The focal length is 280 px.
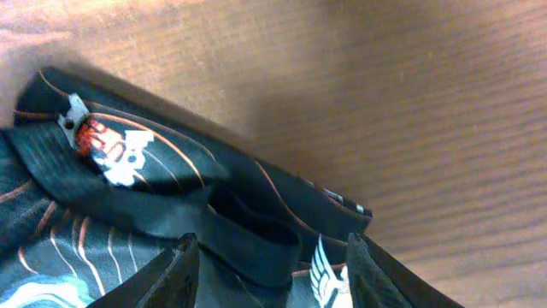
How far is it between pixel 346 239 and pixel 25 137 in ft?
0.52

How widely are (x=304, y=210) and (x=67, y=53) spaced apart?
5.57 inches

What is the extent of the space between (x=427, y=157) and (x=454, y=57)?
0.05 meters

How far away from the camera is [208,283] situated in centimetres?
12.1

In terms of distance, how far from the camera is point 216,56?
0.439 feet

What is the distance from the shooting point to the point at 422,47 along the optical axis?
127mm

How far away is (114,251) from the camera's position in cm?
12.3

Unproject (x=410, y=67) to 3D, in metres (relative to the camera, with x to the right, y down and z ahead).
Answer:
(0.065, -0.040, 0.127)

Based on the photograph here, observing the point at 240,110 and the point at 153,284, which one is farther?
the point at 240,110

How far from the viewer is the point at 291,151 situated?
0.13 meters

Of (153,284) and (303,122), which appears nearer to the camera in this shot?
(153,284)

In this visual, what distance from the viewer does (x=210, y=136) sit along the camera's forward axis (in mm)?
132

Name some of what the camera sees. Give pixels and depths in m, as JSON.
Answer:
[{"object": "folded black layers", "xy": [128, 197], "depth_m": 0.129}]

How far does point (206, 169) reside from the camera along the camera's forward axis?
0.419 ft

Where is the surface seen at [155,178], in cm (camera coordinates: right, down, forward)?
(-5.4, 1.2, 12.9)

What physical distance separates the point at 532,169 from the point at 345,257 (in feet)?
0.30

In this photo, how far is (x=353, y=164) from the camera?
0.418ft
